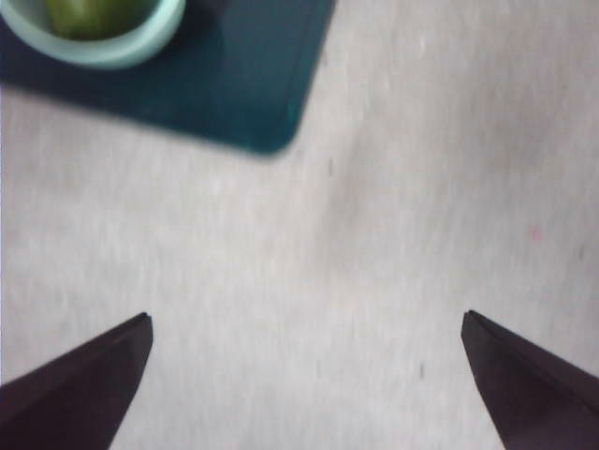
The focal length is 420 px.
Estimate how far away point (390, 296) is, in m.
0.31
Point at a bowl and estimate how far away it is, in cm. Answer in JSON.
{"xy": [102, 49], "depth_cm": 26.6}
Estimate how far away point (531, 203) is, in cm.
31.9
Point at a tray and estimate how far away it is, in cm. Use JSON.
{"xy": [235, 85], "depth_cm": 31.6}
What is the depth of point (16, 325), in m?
0.30
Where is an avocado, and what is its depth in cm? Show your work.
Position in the image: (89, 14)
Endpoints: (50, 20), (131, 20)
Span in the image = 131 - 50 = 81 px
Physical span ≈ 5.2 cm
Distance = focal length · physical span / span in the image = 420 · 5.2 / 81 = 27.0 cm
